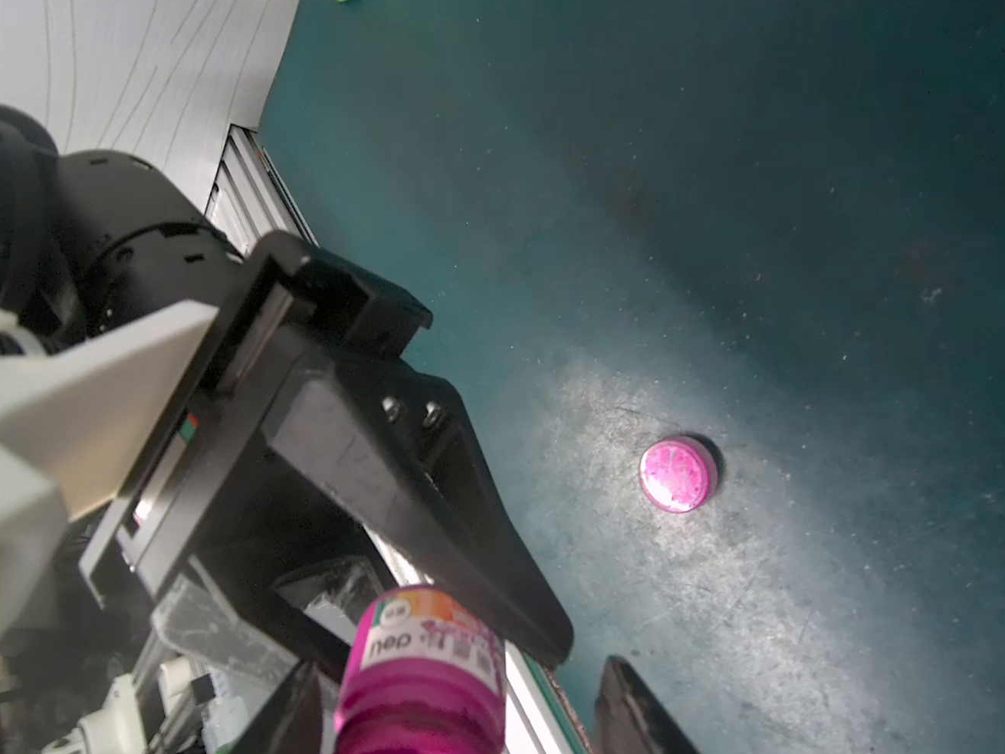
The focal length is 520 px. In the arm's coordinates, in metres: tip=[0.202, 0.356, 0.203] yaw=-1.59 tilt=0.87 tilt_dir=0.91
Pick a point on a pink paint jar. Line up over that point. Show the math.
Pink paint jar: pixel (421, 705)
Where the gripper would land: (451, 690)
Offset right in the picture ≈ -0.001 m
Offset up in the picture ≈ 0.000 m
Picture right, in the arm's axes = (cos(yaw), sin(yaw)) = (cos(-1.59), sin(-1.59)) = (-0.019, -1.000)
Picture up, in the arm's axes = (-sin(yaw), cos(yaw)) = (1.000, -0.019)
Move = offset right · picture right + offset up · picture up = -0.001 · (-0.019, -1.000) + 0.000 · (1.000, -0.019) = (0.000, 0.001) m
New position = tip + move = (0.202, 0.356) + (0.000, 0.001) = (0.202, 0.357) m
Distance to move = √(0.000² + 0.001²) = 0.001 m
Lined up to begin with (within 0.02 m)? 0.001 < 0.02, so yes
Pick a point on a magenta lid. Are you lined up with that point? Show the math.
Magenta lid: pixel (676, 465)
Where the gripper would land: (451, 690)
Offset right in the picture ≈ -0.028 m, ignoring height (the point only appears right of the landing spot because of the viewpoint)
Offset up in the picture ≈ 0.021 m
Picture right, in the arm's axes = (cos(yaw), sin(yaw)) = (cos(-1.59), sin(-1.59)) = (-0.019, -1.000)
Picture up, in the arm's axes = (-sin(yaw), cos(yaw)) = (1.000, -0.019)
Move = offset right · picture right + offset up · picture up = -0.028 · (-0.019, -1.000) + 0.021 · (1.000, -0.019) = (0.022, 0.028) m
New position = tip + move = (0.202, 0.356) + (0.022, 0.028) = (0.224, 0.384) m
Distance to move = √(0.022² + 0.028²) = 0.036 m
Lined up (within 0.02 m)? 0.036 ≥ 0.02, so no
